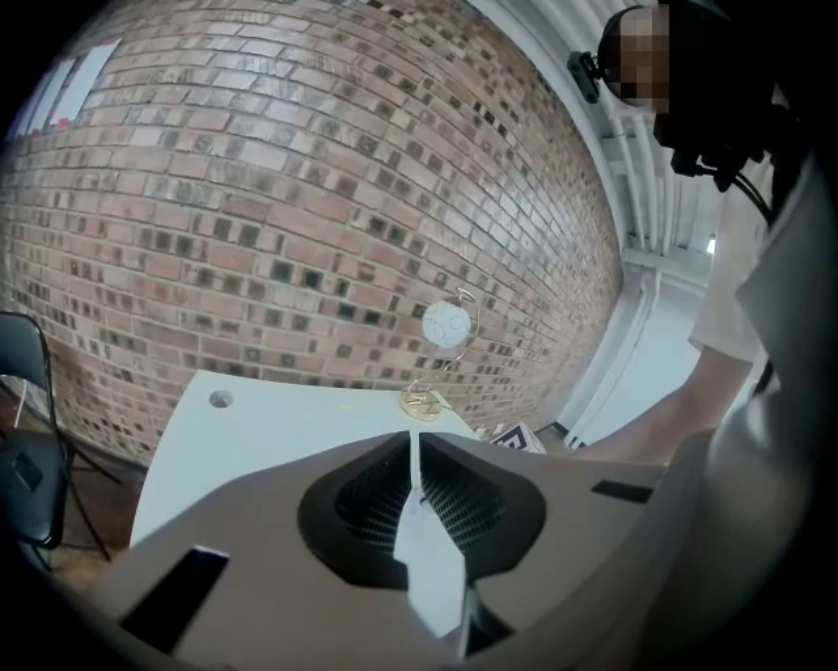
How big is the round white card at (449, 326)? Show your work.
Real size ≈ 13.0 cm
Opposite edges: (425, 316), (467, 333)
Size in the image = √((467 - 425)² + (333 - 316)²) = 45 px
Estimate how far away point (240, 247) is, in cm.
35.0
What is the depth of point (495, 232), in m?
0.65
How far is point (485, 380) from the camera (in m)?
0.99
